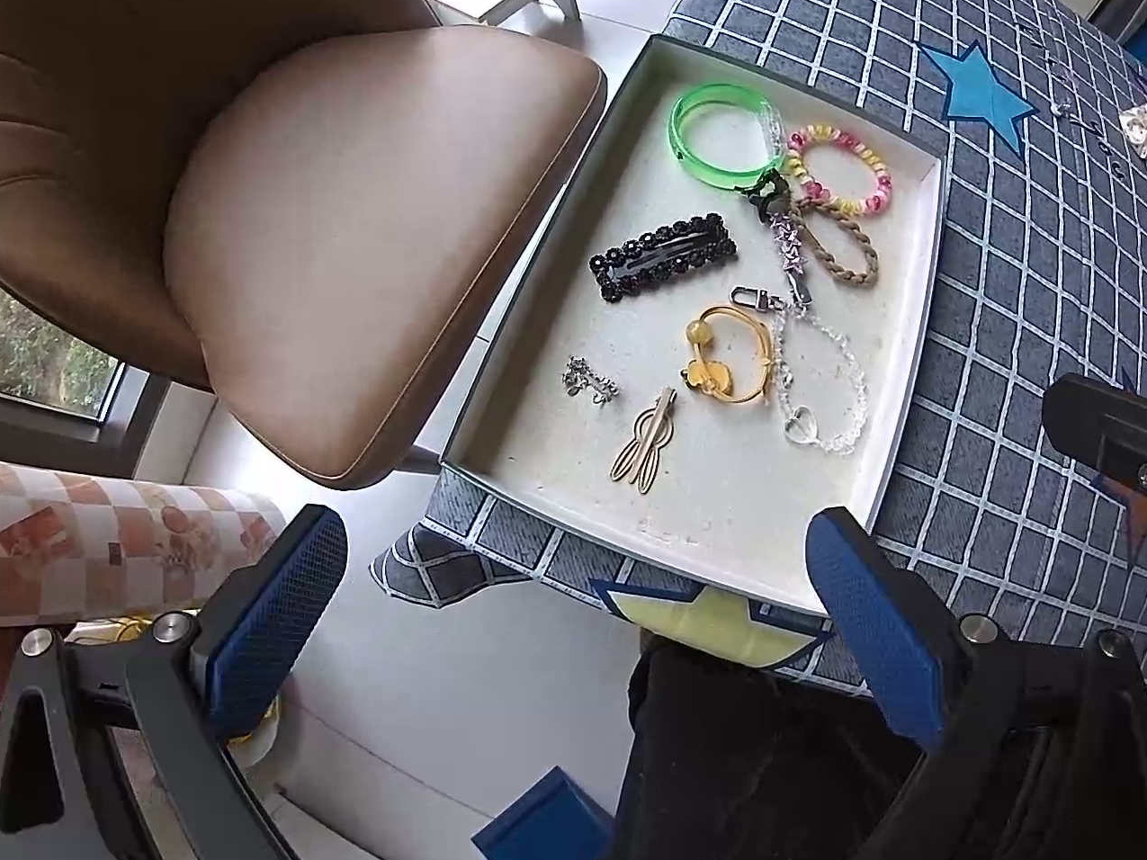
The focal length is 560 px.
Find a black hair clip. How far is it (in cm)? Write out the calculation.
Location: (665, 258)
Edge pixels: (596, 281), (727, 230)
Size in pixels = √((727 - 596)² + (281 - 230)²) = 141 px
True size ≈ 8.0 cm
Distance from the camera = focal length × true size / size in pixels = 560 × 8.0 / 141 = 31.8 cm
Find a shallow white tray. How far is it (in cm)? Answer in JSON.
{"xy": [912, 312], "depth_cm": 28.0}
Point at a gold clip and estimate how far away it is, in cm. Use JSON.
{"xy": [647, 443], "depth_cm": 28.2}
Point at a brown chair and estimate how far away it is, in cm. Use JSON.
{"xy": [255, 141], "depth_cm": 50.7}
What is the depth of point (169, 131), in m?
0.47
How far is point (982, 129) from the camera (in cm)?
32.8
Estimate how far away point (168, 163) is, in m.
0.49
